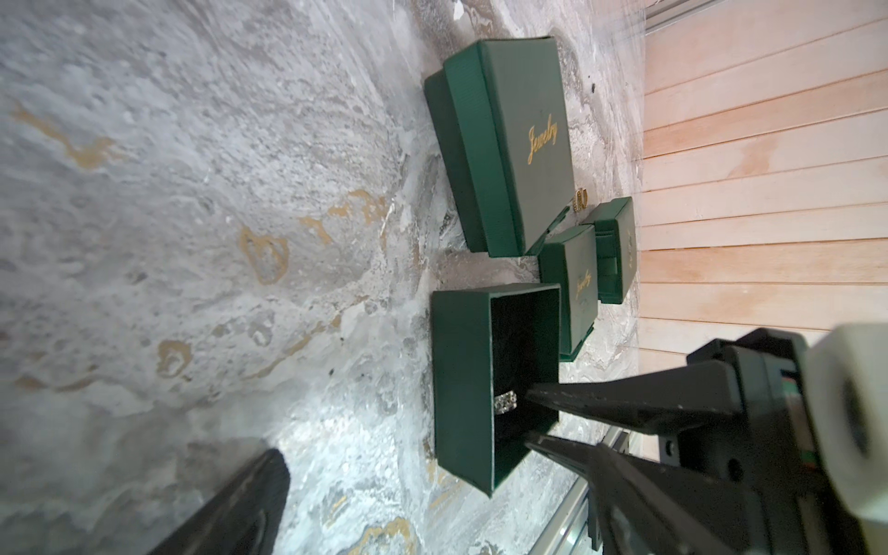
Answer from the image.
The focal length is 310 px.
What distance lies between the small green box at <569, 262> and the tips of the gripper (mm)? Just the number.
180
